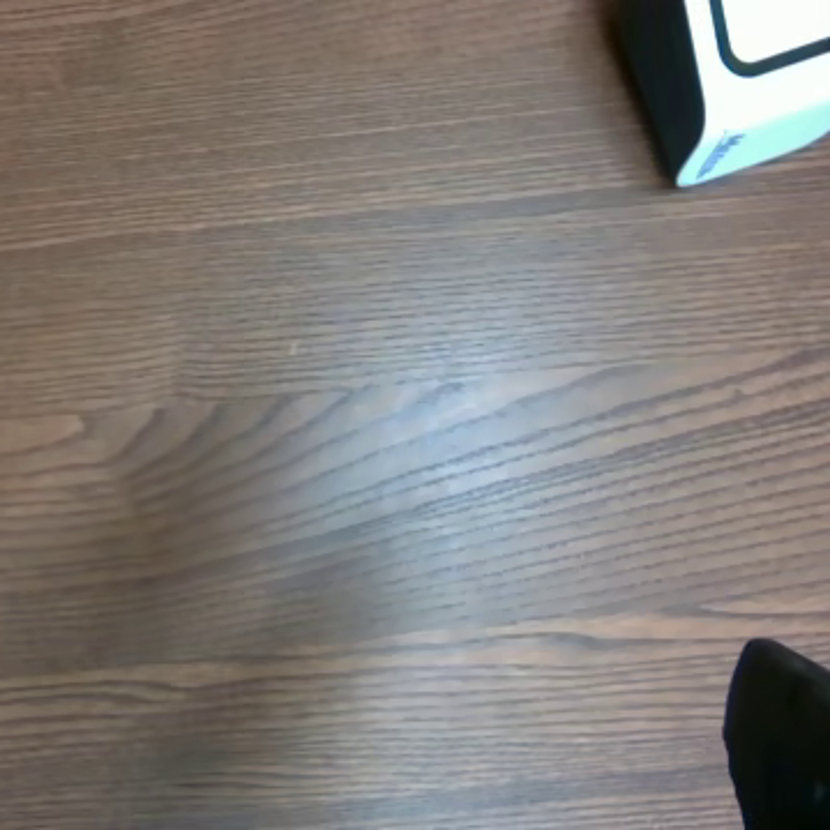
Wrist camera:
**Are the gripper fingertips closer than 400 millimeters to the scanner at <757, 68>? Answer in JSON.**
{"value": true}

